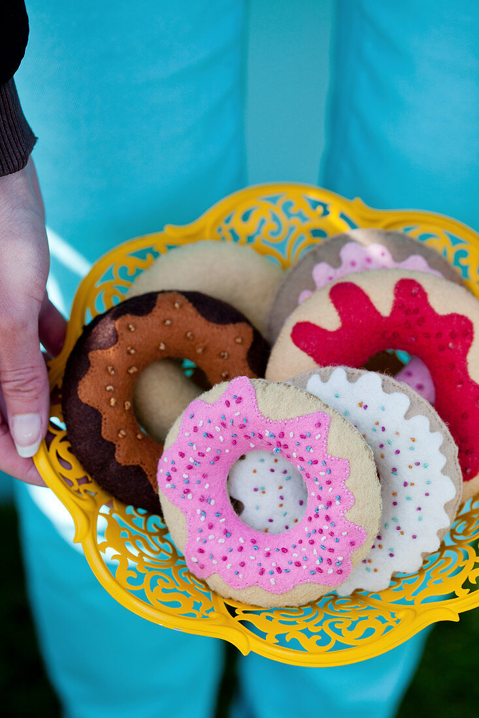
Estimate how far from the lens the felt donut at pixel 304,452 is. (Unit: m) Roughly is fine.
0.37 meters.

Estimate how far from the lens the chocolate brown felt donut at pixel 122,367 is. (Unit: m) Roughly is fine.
0.41 meters.

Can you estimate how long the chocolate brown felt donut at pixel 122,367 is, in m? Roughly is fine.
0.09 meters.

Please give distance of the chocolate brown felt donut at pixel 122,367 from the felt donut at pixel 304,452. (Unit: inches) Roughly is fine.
4 inches.

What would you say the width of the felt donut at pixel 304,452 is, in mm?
91 millimeters.

